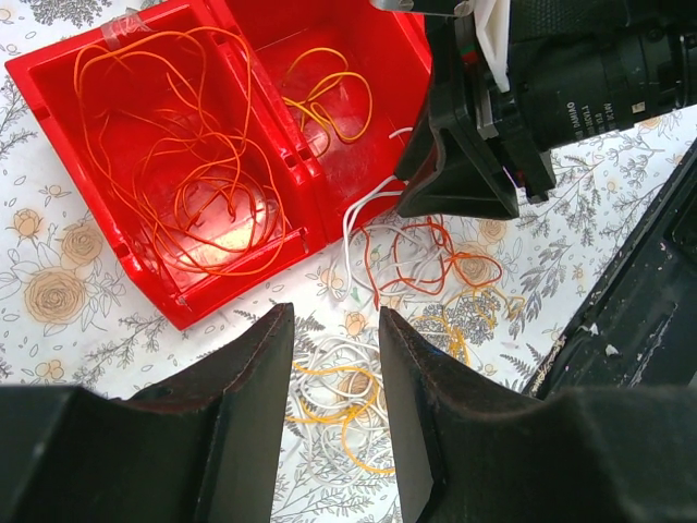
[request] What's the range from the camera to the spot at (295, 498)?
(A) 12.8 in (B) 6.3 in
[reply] (A) 12.8 in
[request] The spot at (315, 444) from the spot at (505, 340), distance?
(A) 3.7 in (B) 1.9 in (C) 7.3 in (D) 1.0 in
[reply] (C) 7.3 in
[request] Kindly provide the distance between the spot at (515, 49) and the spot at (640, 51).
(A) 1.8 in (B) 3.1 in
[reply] (A) 1.8 in
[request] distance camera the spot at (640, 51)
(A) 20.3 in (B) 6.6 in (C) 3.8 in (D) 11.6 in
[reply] (B) 6.6 in
